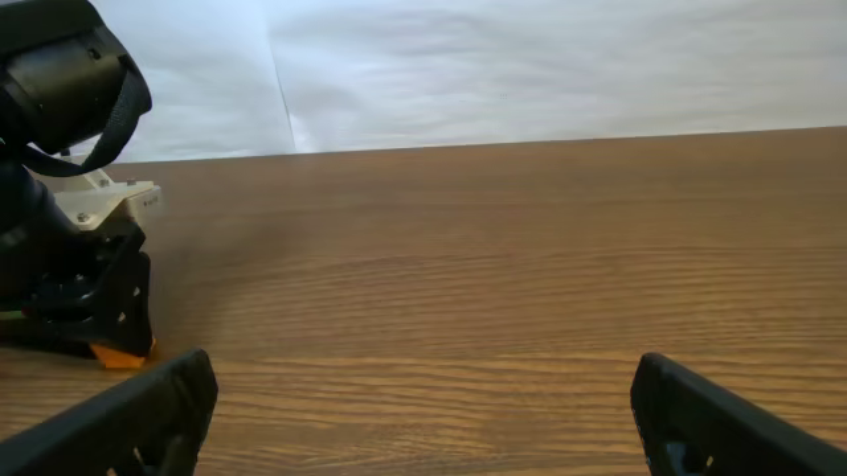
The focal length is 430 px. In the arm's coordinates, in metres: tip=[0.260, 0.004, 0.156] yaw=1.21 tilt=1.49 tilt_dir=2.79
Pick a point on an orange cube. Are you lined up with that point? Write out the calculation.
Orange cube: at (123, 358)
Going straight down, the gripper lands: below the image
Gap right in the image ≈ -0.236 m
Gap up in the image ≈ 0.149 m
Image right, in the arm's axes = (cos(yaw), sin(yaw)) = (cos(1.21), sin(1.21)) = (0.353, 0.936)
Image up, in the arm's axes = (-sin(yaw), cos(yaw)) = (-0.936, 0.353)
Move = gap right · image right + gap up · image up = -0.236 · (0.353, 0.936) + 0.149 · (-0.936, 0.353) = (-0.223, -0.168) m
Target = tip + move = (0.260, 0.004) + (-0.223, -0.168) = (0.037, -0.164) m
Distance to move = √((-0.223)² + (-0.168)²) = 0.279 m
Lined up (within 0.02 m)? 0.279 ≥ 0.02, so no
